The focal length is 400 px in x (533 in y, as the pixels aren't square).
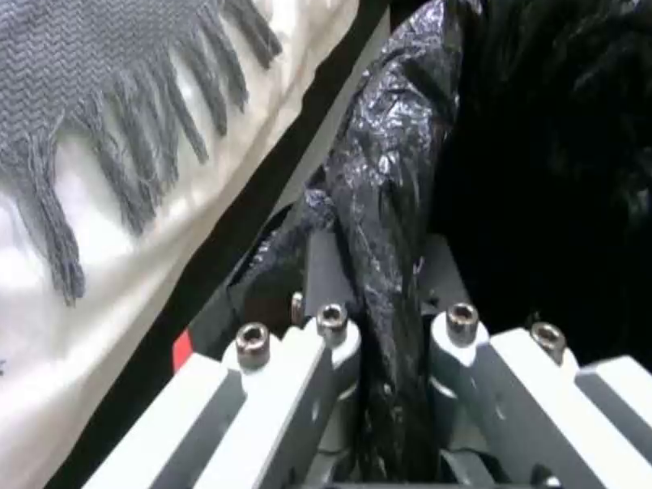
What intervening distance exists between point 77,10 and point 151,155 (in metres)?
0.11

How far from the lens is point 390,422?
98 millimetres

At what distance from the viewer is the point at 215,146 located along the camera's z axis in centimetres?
43.7

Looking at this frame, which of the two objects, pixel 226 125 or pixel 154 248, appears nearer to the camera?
pixel 154 248

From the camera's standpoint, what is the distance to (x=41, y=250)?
29.5 cm

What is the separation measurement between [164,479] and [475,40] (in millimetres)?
144

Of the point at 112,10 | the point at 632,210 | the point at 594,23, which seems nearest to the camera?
the point at 594,23

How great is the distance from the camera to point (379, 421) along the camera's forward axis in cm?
10.1

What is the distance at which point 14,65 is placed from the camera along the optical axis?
0.29m

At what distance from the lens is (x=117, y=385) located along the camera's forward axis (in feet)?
1.27

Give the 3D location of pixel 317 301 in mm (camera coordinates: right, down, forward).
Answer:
(-2, 11, 106)

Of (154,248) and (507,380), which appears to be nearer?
(507,380)

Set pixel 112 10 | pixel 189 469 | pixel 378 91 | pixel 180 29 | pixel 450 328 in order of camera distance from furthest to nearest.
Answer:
pixel 180 29
pixel 112 10
pixel 378 91
pixel 450 328
pixel 189 469

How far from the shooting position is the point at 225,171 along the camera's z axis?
0.45 metres

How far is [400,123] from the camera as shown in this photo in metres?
0.12

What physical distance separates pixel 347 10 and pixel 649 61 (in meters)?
0.66

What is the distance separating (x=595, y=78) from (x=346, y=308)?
0.457 feet

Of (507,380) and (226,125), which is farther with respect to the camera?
(226,125)

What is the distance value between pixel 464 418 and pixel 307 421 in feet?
0.13

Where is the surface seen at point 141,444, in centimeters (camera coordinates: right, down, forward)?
(-3.3, 2.7, 7.2)

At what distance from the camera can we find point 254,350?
0.298ft

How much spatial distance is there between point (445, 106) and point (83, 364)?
1.043 ft

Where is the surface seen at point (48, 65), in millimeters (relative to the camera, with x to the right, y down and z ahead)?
(-219, -106, 310)
